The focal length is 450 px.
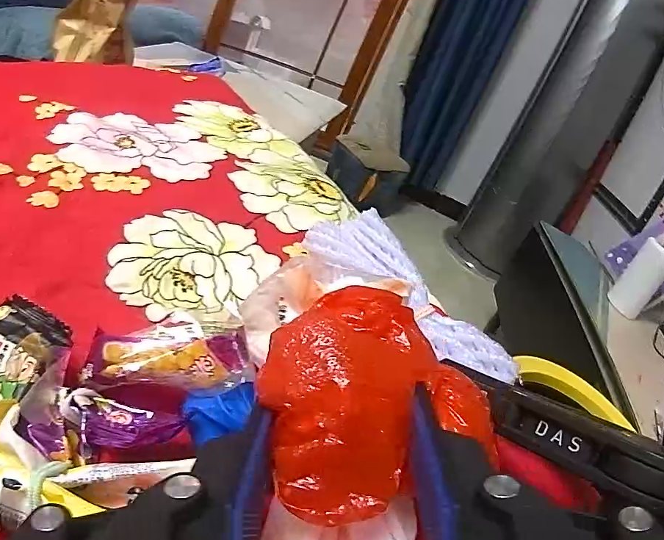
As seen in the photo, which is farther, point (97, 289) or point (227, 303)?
point (227, 303)

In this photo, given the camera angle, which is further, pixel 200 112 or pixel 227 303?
pixel 200 112

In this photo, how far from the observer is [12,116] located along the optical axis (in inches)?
12.98

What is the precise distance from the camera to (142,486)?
0.398ft

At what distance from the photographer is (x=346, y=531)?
0.119 metres

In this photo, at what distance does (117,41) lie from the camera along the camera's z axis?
2.549ft

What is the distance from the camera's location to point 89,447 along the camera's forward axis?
0.125m

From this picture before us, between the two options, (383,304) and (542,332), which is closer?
(383,304)

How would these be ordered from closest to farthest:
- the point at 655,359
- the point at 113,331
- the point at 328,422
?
the point at 328,422
the point at 113,331
the point at 655,359

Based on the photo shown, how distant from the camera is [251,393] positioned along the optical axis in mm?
174

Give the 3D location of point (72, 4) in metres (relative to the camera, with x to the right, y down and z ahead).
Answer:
(-0.513, -0.535, 0.676)

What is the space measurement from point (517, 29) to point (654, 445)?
2.078m

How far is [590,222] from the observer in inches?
64.89

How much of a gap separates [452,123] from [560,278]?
110.6 centimetres

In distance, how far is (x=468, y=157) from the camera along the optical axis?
6.707 ft

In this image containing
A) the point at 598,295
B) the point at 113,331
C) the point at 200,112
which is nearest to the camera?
the point at 113,331

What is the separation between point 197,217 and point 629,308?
1029 millimetres

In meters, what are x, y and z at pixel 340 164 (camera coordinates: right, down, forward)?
(0.033, -0.419, 1.760)

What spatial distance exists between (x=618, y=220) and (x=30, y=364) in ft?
5.898

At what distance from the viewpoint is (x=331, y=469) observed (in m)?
0.101

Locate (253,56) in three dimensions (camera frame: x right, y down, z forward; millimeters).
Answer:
(-417, -1133, 2192)

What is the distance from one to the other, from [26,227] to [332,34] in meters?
2.182

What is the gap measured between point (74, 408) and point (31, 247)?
5.11 inches
